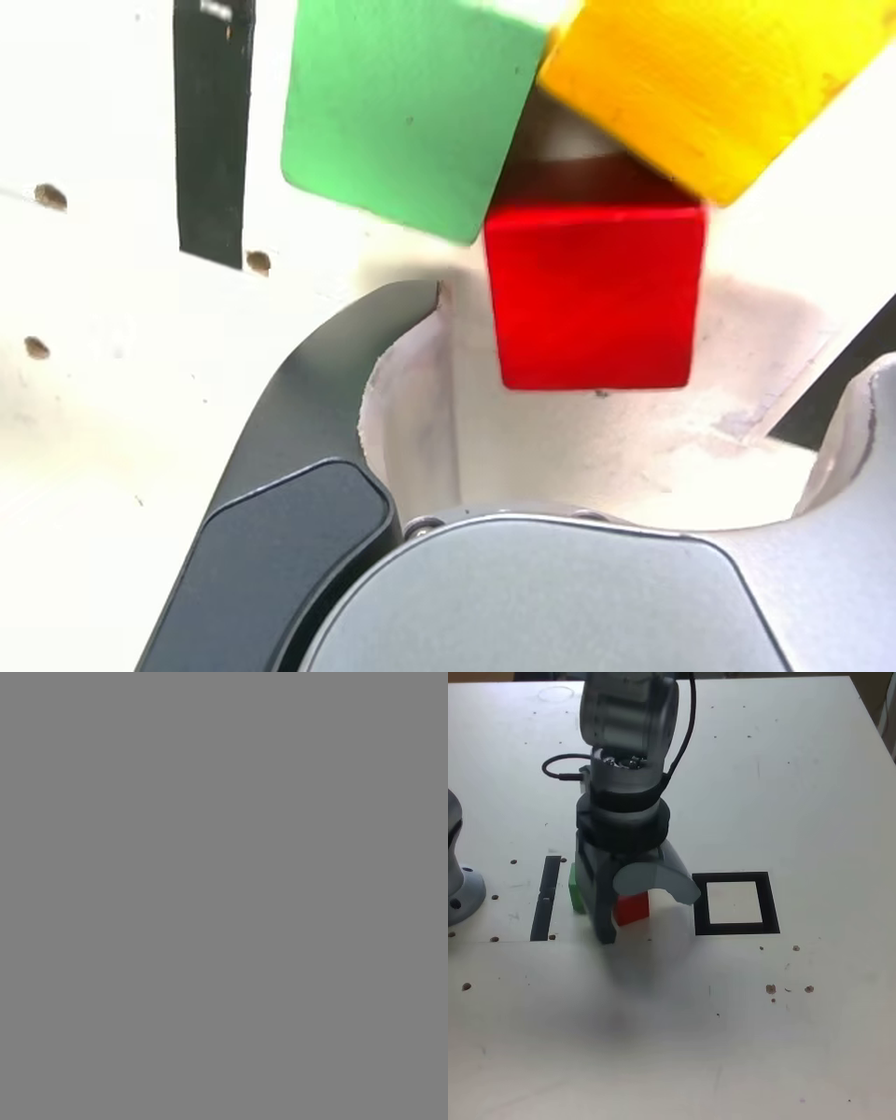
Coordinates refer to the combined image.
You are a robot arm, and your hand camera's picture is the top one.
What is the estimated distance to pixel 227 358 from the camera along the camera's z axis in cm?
18.6

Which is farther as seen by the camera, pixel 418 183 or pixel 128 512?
pixel 128 512

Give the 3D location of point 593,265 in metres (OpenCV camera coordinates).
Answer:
(0.028, -0.014, 0.104)

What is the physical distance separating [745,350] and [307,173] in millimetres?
127

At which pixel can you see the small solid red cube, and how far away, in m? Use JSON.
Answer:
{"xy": [597, 292], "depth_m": 0.107}

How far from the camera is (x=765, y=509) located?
18.5cm

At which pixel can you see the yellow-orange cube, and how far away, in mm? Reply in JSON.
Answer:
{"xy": [701, 77], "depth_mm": 82}

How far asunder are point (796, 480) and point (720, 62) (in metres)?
0.149

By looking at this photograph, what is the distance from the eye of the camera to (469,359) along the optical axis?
0.558ft

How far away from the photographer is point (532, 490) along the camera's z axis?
0.198m

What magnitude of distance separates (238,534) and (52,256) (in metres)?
0.154

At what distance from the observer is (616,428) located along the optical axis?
0.176m

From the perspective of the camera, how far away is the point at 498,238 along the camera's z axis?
10.4 centimetres

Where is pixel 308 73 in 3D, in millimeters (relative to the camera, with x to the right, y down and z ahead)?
(-23, -45, 93)

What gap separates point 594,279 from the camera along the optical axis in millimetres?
106

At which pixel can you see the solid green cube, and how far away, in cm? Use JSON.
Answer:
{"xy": [405, 104], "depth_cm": 9.3}

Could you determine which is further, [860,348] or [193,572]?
[860,348]

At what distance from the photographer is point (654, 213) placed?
97 millimetres

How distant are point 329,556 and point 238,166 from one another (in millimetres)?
117

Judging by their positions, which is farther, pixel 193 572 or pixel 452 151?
pixel 452 151
